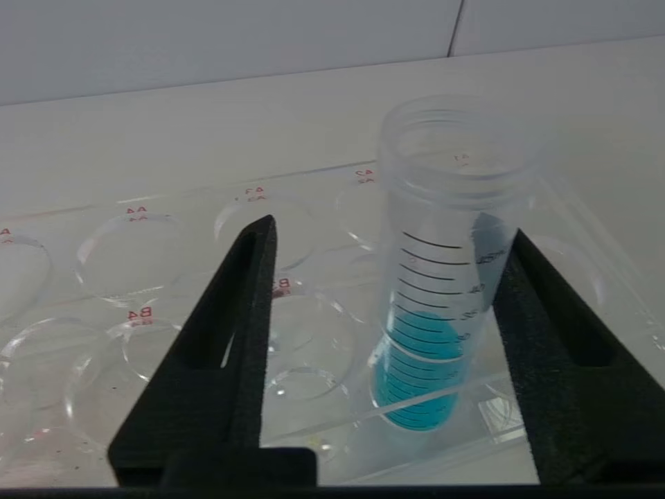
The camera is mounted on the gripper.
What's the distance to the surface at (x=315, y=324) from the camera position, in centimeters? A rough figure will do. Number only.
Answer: 20
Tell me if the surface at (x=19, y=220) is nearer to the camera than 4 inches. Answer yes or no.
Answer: No.
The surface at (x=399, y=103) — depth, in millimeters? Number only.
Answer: 304
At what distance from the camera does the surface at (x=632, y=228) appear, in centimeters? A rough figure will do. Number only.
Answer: 25
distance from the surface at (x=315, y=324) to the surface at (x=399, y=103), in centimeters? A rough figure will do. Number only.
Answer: 18
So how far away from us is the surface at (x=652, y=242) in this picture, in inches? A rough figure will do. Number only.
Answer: 9
